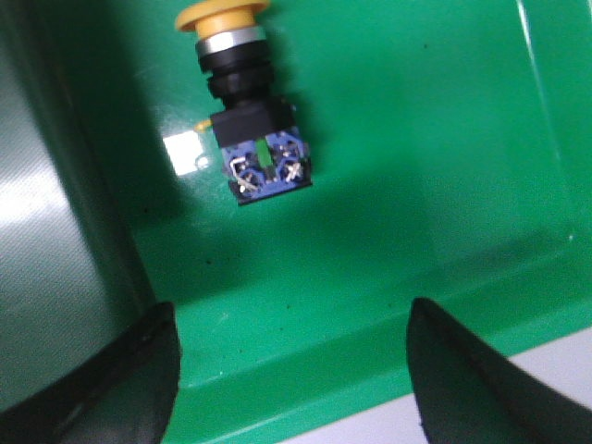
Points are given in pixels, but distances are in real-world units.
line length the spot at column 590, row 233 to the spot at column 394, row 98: 4.7 in
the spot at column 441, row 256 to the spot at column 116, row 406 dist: 7.3 in
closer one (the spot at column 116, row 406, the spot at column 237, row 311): The spot at column 116, row 406
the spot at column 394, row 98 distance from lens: 8.4 in
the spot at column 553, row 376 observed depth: 9.7 in
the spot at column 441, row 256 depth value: 9.0 in
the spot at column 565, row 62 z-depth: 8.3 in
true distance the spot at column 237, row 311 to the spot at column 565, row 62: 7.6 in
